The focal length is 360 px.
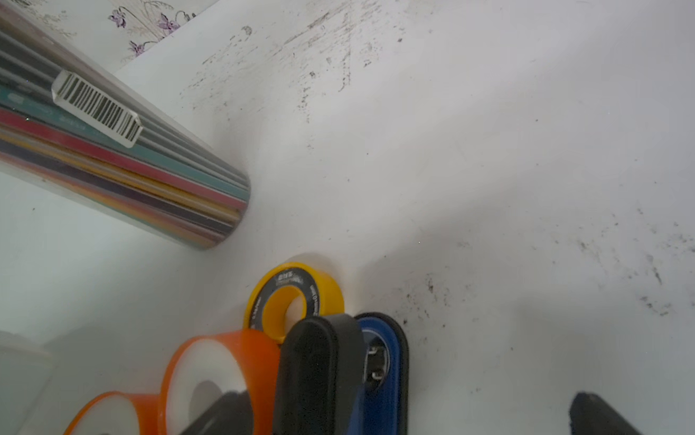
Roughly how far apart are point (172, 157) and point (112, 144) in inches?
1.26

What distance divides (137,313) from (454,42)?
0.979 ft

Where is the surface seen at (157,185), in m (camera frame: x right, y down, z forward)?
(-0.111, -0.018, 0.232)

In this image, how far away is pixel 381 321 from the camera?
0.18m

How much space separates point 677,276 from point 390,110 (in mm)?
186

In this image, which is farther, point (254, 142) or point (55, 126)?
point (254, 142)

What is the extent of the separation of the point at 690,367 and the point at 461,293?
9.5 centimetres

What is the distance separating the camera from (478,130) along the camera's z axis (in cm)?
20.8

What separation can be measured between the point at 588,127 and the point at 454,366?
0.451ft

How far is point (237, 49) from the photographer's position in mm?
386

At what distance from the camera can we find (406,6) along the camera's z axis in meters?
0.29

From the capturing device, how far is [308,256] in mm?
235

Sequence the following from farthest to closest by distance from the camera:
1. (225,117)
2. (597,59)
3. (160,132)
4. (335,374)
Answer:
1. (225,117)
2. (160,132)
3. (597,59)
4. (335,374)

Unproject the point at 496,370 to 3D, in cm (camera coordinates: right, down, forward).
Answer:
(6.9, 6.5, 15.6)

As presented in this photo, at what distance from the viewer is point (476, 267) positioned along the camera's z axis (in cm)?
17.8

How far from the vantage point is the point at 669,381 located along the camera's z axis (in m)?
0.12

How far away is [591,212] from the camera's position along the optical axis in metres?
0.16

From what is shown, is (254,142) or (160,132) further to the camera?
(254,142)

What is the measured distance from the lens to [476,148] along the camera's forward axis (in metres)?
0.20

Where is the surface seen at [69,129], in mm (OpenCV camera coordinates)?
(-132, -40, 195)

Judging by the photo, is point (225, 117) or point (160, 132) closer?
point (160, 132)

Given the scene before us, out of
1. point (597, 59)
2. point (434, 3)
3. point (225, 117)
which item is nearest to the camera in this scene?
point (597, 59)

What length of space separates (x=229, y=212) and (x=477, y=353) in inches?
7.49
